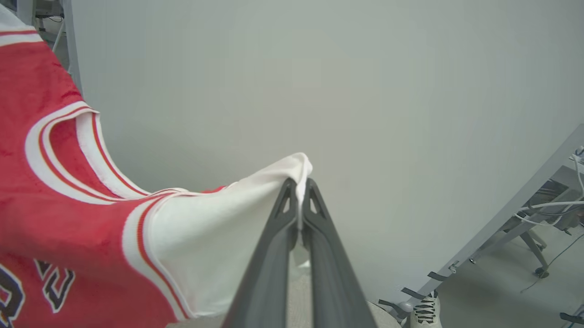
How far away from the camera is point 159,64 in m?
0.556

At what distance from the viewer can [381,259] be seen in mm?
596

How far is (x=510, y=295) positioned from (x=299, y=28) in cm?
179.6

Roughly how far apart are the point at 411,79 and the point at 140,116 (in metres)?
0.706

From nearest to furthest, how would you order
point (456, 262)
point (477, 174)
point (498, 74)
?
point (498, 74) < point (477, 174) < point (456, 262)

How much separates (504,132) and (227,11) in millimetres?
583

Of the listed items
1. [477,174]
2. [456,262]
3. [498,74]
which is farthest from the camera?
[456,262]

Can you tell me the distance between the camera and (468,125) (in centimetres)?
40.7

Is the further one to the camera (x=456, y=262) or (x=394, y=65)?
(x=456, y=262)

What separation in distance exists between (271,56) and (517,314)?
5.696ft

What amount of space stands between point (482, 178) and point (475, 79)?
195mm

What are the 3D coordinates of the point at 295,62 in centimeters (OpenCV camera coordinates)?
(0.9, -20.6, 45.6)

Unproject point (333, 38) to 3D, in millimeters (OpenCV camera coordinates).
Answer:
(79, -236, 418)

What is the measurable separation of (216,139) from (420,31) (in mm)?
502

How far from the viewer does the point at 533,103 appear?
0.361 meters

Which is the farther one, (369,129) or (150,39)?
(150,39)

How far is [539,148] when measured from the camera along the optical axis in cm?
38.3

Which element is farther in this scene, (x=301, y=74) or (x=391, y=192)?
(x=391, y=192)

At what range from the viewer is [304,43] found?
43.7 centimetres

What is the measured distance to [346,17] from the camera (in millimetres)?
398

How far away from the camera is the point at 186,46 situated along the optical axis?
51.3 cm

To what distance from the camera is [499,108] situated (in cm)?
38.0

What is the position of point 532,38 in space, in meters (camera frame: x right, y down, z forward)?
(0.380, -0.197, 0.328)
